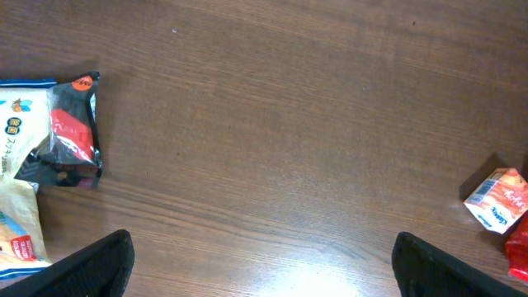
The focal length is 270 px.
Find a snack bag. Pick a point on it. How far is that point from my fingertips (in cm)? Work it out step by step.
Where the fingertips would meet: at (261, 246), depth: about 9.5 cm
Snack bag: at (496, 203), depth: about 35.9 cm
Ahead = object depth - fingertip depth = 35.9 - 9.5 = 26.4 cm
Right of the fingertips: about 31.8 cm
Down from the fingertips: about 4.0 cm
Total distance = sqrt(ahead^2 + right^2 + down^2) = sqrt(26.4^2 + 31.8^2 + 4.0^2) = 41.5 cm
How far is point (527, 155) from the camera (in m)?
0.388
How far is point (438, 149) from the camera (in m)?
0.374
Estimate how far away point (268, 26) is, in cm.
35.3
